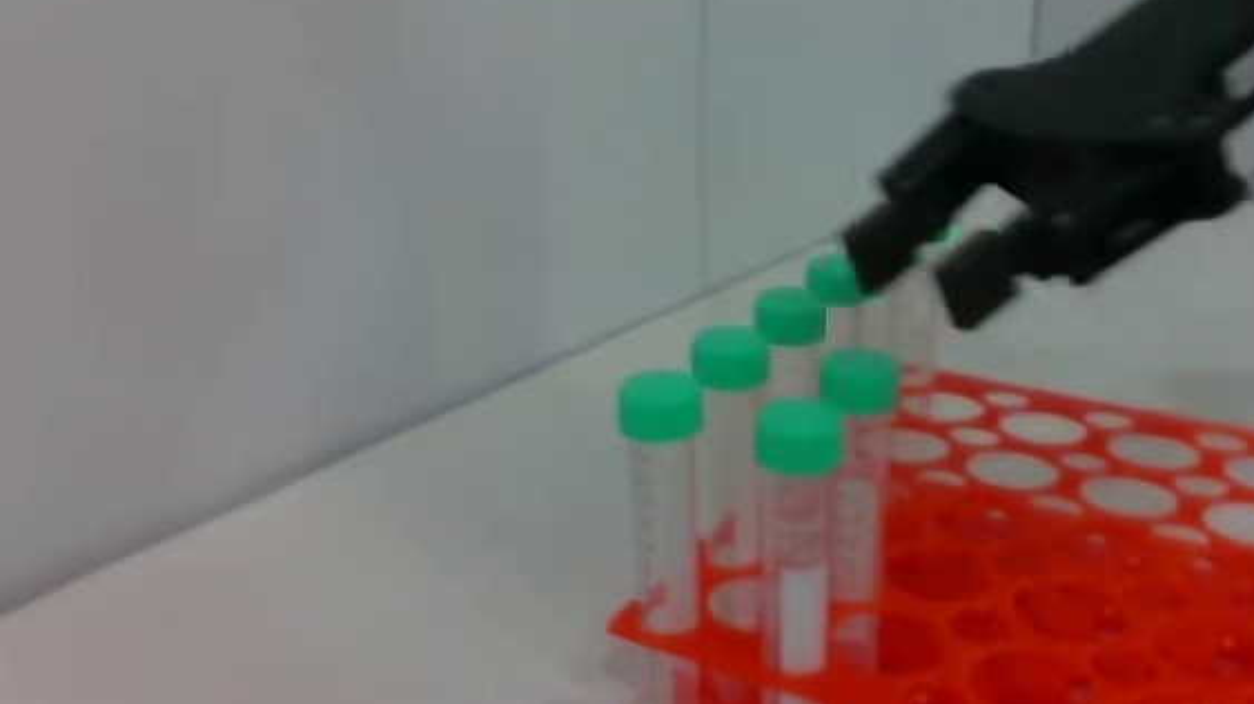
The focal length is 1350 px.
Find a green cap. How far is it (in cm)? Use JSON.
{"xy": [798, 431], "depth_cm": 32.1}
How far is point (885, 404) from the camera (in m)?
0.356
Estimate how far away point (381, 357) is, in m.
0.563
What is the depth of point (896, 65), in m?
0.840
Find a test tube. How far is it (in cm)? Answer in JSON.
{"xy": [660, 402], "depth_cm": 33.6}
